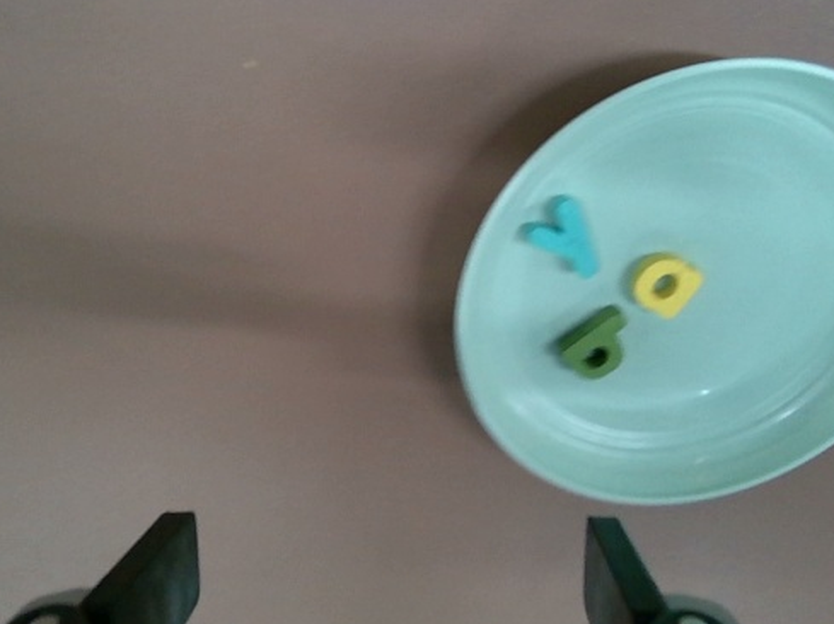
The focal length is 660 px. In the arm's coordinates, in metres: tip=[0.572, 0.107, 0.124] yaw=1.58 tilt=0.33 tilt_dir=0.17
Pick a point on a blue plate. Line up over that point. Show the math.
Blue plate: pixel (783, 176)
Going straight down, the gripper lands at: (394, 303)
Gap right in the image ≈ 0.154 m
Gap up in the image ≈ 0.054 m
Image right, in the arm's axes = (cos(yaw), sin(yaw)) = (cos(1.58), sin(1.58)) = (-0.009, 1.000)
Image up, in the arm's axes = (-sin(yaw), cos(yaw)) = (-1.000, -0.009)
Move = gap right × image right + gap up × image up = 0.154 × (-0.009, 1.000) + 0.054 × (-1.000, -0.009) = (-0.055, 0.154) m
Target = tip + move = (0.572, 0.107) + (-0.055, 0.154) = (0.517, 0.261) m
Distance to move = √((-0.055)² + 0.154²) = 0.164 m
Already lined up (within 0.02 m)? 0.164 ≥ 0.02, so no
